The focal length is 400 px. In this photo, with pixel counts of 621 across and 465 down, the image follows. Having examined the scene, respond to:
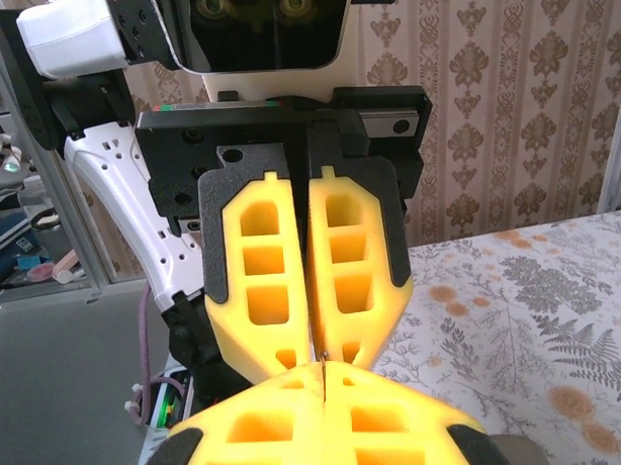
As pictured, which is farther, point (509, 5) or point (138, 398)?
point (509, 5)

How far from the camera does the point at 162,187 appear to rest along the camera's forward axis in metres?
0.138

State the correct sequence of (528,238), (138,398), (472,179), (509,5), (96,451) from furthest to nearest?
(472,179) > (528,238) > (509,5) > (138,398) > (96,451)

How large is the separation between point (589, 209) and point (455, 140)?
1.169 feet

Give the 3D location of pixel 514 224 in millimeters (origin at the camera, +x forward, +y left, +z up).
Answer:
(806, -423, 16)

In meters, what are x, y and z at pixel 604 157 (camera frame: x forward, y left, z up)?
(0.759, -0.581, 0.149)

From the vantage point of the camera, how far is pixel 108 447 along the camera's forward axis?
431 mm

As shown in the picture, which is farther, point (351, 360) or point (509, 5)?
point (509, 5)

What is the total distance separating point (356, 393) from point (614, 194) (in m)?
0.938

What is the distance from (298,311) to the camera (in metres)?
0.101

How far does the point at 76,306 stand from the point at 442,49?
0.759 m

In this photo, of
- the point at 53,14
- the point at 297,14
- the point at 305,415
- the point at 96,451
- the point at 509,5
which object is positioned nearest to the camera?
the point at 305,415

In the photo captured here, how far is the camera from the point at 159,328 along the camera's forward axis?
0.609 meters

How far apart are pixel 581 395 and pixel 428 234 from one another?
426 mm

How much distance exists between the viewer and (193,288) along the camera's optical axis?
402mm

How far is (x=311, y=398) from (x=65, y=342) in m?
0.664

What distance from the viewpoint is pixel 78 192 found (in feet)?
2.195

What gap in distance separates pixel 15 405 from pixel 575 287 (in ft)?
2.530

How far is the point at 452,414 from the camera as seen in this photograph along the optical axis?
0.215 feet

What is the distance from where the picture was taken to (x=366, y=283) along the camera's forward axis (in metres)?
0.109

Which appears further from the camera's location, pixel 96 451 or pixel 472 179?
pixel 472 179

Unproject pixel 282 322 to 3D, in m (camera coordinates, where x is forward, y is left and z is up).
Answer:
(0.112, 0.008, -0.026)

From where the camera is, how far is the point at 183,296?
396 mm
